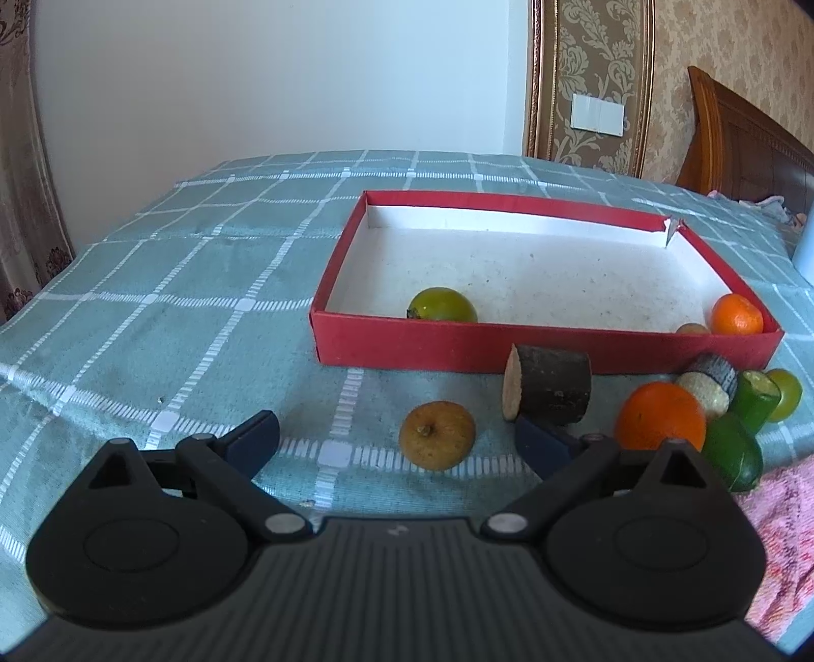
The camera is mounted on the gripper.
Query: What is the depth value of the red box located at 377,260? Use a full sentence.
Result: Seen from the camera, the red box located at 377,260 lies at a depth of 0.283 m.
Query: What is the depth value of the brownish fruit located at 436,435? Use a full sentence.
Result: Seen from the camera, the brownish fruit located at 436,435 lies at a depth of 0.136 m.
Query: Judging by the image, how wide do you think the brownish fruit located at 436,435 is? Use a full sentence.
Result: The breadth of the brownish fruit located at 436,435 is about 0.028 m.
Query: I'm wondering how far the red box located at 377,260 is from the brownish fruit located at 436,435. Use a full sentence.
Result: As the crow flies, the brownish fruit located at 436,435 to the red box located at 377,260 is 0.174 m.
